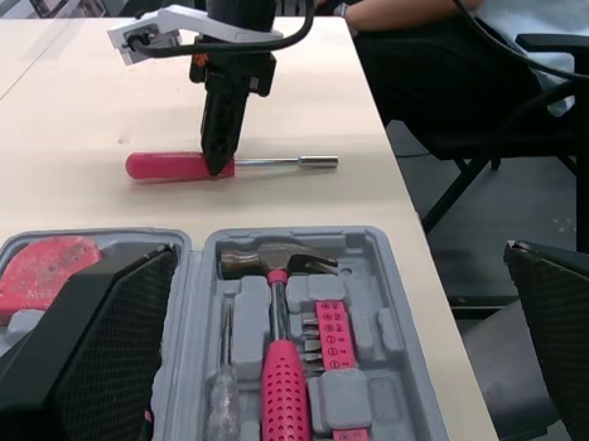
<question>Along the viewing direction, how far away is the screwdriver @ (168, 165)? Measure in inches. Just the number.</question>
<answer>15.5</answer>
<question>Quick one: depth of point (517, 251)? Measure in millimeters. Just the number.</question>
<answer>99</answer>
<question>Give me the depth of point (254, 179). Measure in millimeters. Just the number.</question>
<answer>403</answer>
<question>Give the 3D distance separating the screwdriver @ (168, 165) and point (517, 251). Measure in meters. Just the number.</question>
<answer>0.334</answer>
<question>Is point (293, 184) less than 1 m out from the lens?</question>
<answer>Yes</answer>
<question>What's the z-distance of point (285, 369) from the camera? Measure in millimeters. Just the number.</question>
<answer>246</answer>
